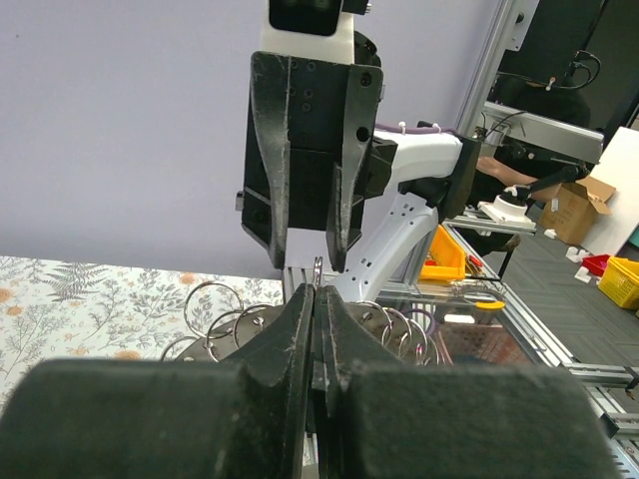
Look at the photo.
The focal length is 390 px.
In the real scene, the spot at pixel 172,289 and the spot at pixel 302,44 are separated by 0.61 metres, point to point.
Along the camera's viewing axis, the spot at pixel 322,203 is 0.24 metres out.
From where the picture was taken, the spot at pixel 611,97 is about 3.67 metres away.
The estimated depth of the spot at pixel 172,289 from the camera is 0.73 metres.
Seen from the camera, the spot at pixel 537,242 lies at a depth of 3.93 metres.
The spot at pixel 619,150 has a depth from the camera of 3.87 metres.
Subtracting the depth of the spot at pixel 302,44 from that of the spot at pixel 622,74 gives 3.03 metres.
